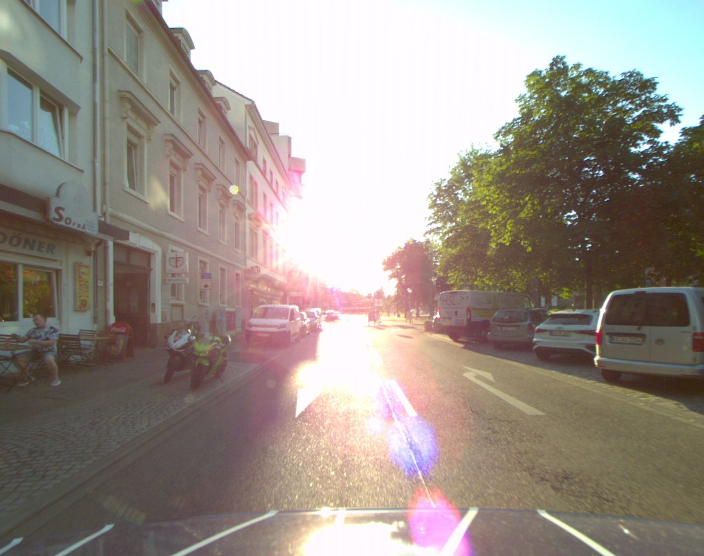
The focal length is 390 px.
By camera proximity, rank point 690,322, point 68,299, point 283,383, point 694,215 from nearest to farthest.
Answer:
point 690,322 → point 283,383 → point 68,299 → point 694,215

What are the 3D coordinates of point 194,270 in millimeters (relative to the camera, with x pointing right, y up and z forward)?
(-7112, 271, 17337)

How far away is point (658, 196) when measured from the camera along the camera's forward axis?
42.2ft

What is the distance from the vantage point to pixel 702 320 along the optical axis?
6345mm

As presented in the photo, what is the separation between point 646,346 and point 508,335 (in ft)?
21.8

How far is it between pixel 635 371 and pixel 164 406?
8.29m

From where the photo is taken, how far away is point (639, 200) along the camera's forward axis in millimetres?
12732

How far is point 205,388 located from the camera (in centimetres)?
810

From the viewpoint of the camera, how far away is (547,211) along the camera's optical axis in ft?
45.0

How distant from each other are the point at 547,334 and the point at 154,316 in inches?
507

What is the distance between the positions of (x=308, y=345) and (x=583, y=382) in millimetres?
12182

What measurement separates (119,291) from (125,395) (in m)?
7.86

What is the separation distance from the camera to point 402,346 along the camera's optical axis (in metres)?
17.5

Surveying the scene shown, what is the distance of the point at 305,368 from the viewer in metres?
11.1

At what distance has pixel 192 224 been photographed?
1742 centimetres

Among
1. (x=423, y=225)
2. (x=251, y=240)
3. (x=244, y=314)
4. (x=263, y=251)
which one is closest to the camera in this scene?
(x=244, y=314)

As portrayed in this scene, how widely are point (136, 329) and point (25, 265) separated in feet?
18.8

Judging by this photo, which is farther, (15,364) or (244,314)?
(244,314)

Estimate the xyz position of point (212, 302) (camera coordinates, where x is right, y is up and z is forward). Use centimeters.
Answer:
(-713, -128, 1951)

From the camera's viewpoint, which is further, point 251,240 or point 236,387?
point 251,240

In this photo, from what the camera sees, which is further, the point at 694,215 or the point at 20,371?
the point at 694,215

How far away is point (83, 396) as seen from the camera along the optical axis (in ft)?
23.0

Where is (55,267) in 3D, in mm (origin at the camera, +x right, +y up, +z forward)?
(-7222, 244, 9326)
